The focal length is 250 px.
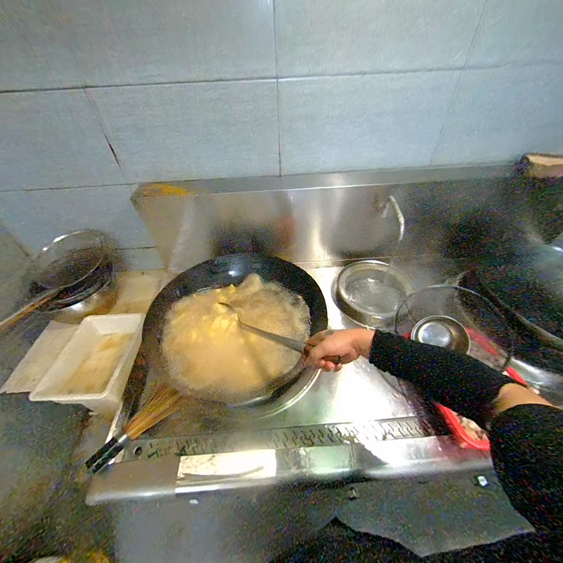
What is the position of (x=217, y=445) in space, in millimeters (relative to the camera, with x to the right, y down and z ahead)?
(-179, 460, 700)

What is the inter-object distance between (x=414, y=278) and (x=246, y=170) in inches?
31.15

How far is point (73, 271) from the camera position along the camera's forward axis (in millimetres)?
1082

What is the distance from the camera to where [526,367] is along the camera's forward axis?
0.813 meters

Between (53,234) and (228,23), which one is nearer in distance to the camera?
(228,23)

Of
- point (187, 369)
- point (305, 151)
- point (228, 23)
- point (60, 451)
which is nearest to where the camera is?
point (187, 369)

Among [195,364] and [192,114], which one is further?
[192,114]

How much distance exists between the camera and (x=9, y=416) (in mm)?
997

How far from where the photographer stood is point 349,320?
1.009 metres

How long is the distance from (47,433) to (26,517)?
0.908 ft

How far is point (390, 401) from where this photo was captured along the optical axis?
2.562 ft

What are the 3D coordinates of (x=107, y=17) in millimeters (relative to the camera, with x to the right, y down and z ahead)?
(-499, -755, 714)

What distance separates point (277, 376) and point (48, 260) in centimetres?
105.9

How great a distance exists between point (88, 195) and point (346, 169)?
3.558 ft

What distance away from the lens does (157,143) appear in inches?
36.92

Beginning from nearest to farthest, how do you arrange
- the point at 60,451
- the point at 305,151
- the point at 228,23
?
the point at 228,23
the point at 305,151
the point at 60,451

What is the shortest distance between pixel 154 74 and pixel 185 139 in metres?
0.193

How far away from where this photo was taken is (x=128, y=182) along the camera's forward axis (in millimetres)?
1022

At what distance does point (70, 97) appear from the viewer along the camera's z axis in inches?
33.26

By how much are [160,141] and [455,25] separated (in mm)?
983

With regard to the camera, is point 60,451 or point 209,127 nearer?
point 209,127

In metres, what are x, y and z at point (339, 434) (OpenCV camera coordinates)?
(0.168, 0.441, 0.720)

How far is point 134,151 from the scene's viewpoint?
3.146 ft
